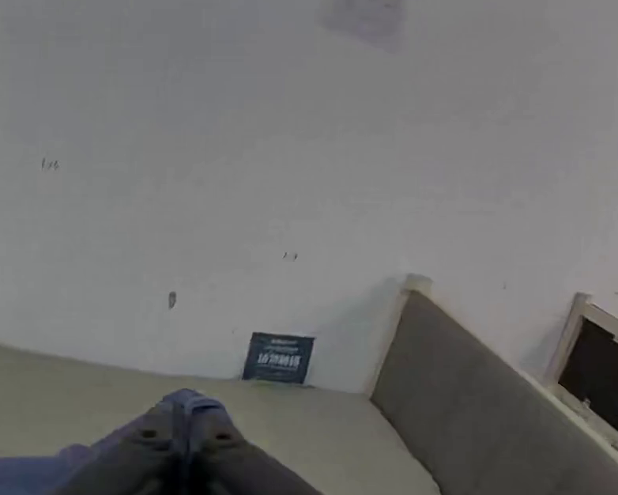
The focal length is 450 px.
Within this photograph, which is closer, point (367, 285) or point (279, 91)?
point (279, 91)

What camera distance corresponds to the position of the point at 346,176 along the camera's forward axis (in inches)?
43.59

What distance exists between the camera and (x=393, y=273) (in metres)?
1.232

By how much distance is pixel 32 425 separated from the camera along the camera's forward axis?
2.312 feet

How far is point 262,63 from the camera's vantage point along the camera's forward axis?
96.4 centimetres

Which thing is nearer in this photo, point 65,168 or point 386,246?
point 65,168

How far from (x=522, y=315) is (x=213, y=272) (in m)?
1.064

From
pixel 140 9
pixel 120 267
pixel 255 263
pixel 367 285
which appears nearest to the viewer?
pixel 140 9

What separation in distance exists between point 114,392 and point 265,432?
346mm

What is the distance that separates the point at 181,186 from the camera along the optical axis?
38.85 inches

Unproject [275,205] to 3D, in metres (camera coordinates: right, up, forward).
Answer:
(-0.079, 0.099, 1.072)

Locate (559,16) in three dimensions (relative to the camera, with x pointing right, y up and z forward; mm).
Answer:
(845, 689, 1192)

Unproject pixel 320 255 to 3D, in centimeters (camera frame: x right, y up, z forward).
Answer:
(3.0, -2.1, 114.7)

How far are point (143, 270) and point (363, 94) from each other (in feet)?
2.246

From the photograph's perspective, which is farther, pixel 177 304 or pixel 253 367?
pixel 253 367

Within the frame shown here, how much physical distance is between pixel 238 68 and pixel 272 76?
8.1 centimetres

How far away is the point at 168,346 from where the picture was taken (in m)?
1.090

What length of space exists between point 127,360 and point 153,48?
77.2 centimetres

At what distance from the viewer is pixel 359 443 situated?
961 mm

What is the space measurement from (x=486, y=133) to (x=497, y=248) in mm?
350

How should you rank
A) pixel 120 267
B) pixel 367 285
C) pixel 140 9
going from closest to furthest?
pixel 140 9 → pixel 120 267 → pixel 367 285

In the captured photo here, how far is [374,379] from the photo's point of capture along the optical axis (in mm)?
1254

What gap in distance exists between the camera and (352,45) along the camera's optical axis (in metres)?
1.017
